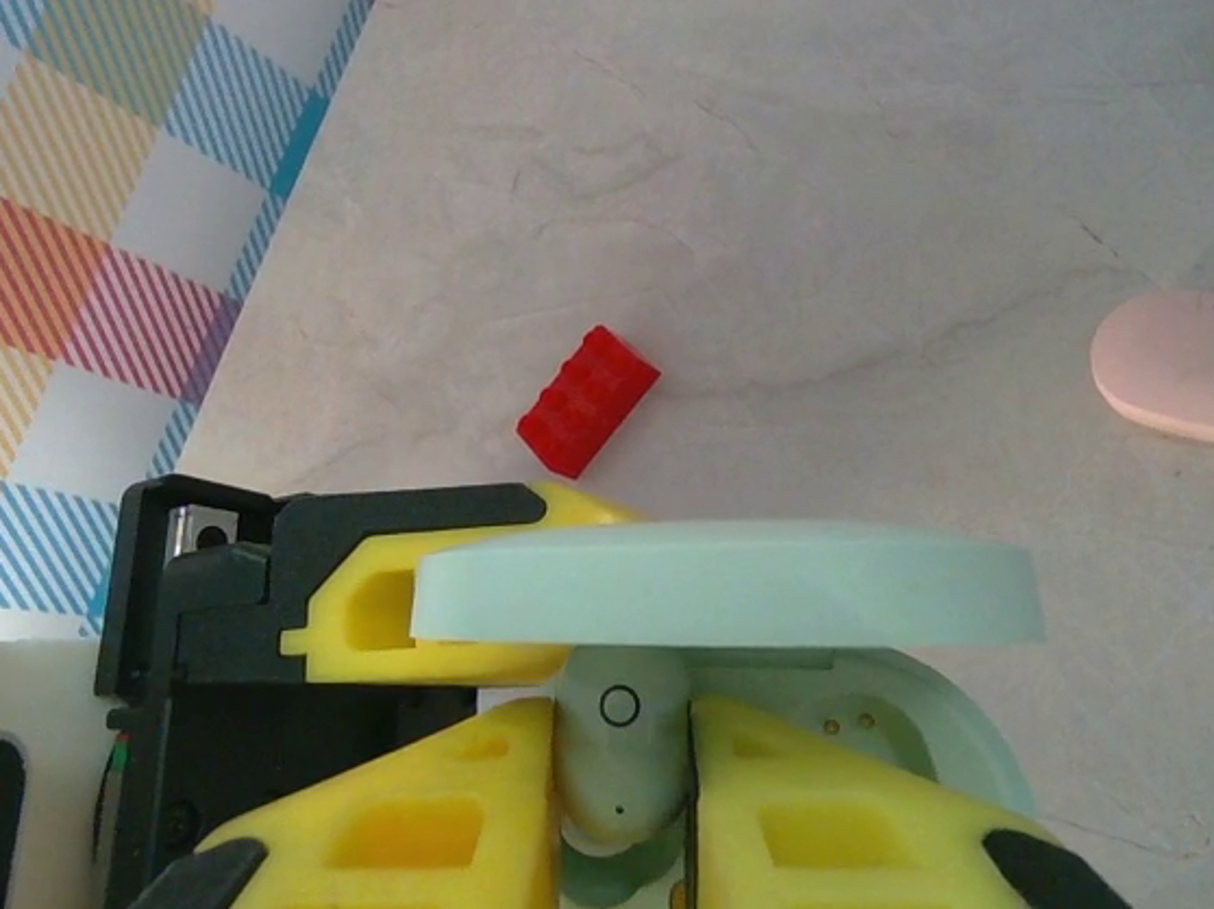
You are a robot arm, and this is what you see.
With depth measured from the camera, does `depth(the red brick seen at 588,401) > depth(the mint earbud seen at 623,749)` hold?
=> yes
Would it be a mistake to say the lid is farther from the camera than the red brick seen at 588,401?
=> yes
Sorting by position in the frame with the lowest in the image listed first, which of the mint earbud seen at 623,749 or the lid comes first?
=> the mint earbud
